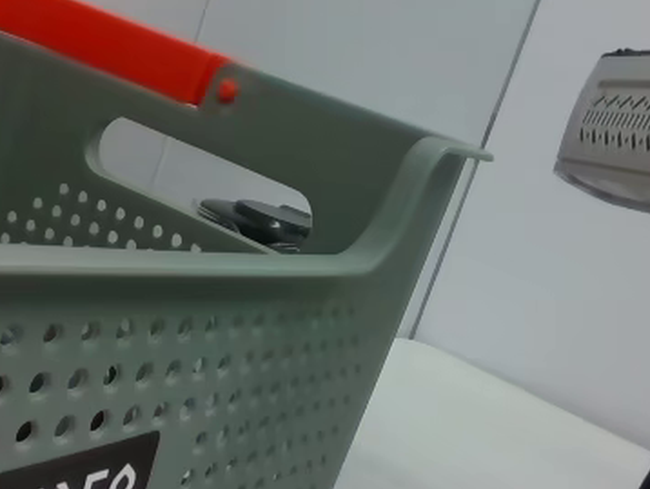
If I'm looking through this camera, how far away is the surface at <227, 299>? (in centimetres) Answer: It's 25.1 centimetres away.
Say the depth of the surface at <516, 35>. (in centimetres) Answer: Estimated at 91.7 centimetres.
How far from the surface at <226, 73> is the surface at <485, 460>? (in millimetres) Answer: The distance is about 370 millimetres.
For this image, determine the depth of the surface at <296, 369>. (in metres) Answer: The depth is 0.298 metres.
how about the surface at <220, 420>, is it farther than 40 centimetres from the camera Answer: no
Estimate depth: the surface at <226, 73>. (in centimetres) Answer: 42.7 centimetres.
